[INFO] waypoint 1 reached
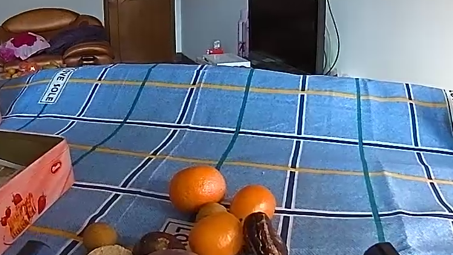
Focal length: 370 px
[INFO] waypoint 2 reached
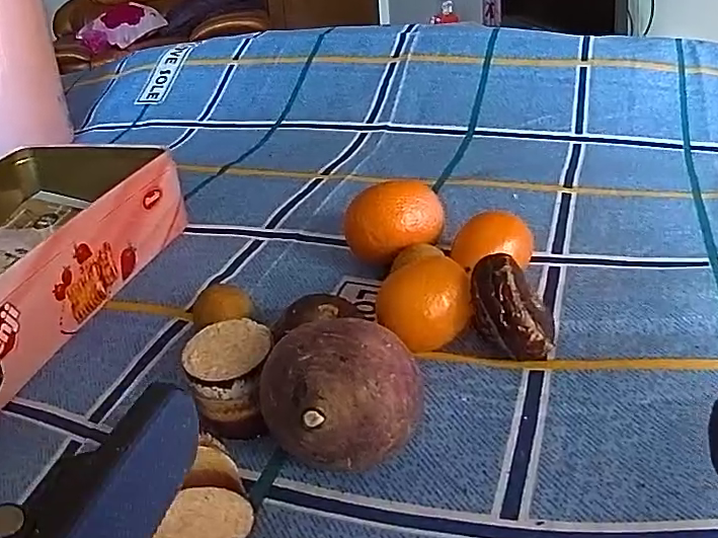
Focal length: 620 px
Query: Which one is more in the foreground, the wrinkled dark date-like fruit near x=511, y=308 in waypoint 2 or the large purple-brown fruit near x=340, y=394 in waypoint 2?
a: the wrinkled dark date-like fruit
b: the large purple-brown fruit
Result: b: the large purple-brown fruit
